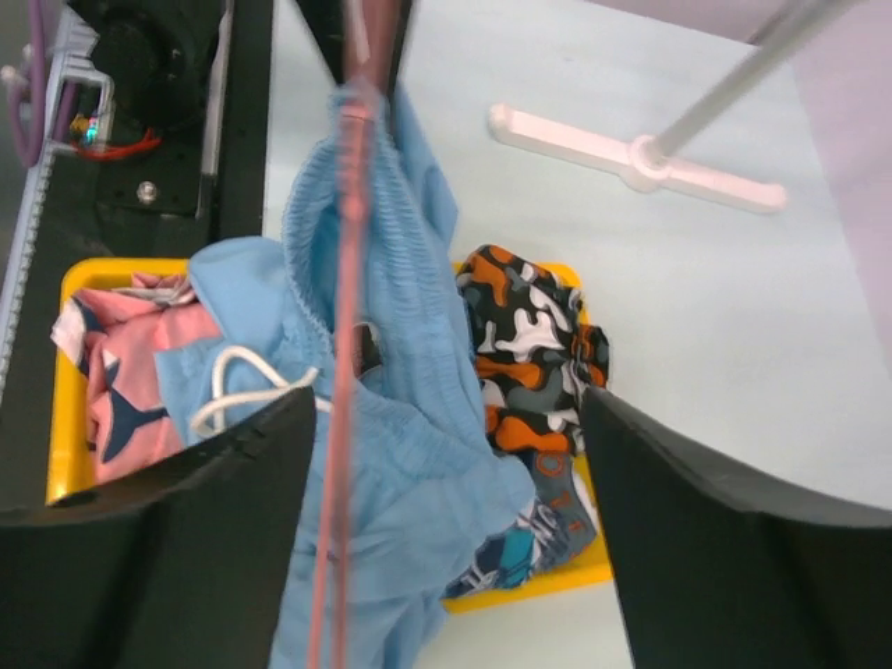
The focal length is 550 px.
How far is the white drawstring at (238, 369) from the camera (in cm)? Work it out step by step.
Actual span ≈ 3.6 cm
Endpoints: (227, 347), (255, 401)
Span in pixels = sqrt((255 - 227)^2 + (401 - 347)^2) = 61 px
Distance = focal length * actual span / span in pixels = 550 * 3.6 / 61 = 32.5 cm
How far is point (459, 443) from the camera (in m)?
0.323
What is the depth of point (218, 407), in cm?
31.5
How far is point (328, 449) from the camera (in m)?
0.296
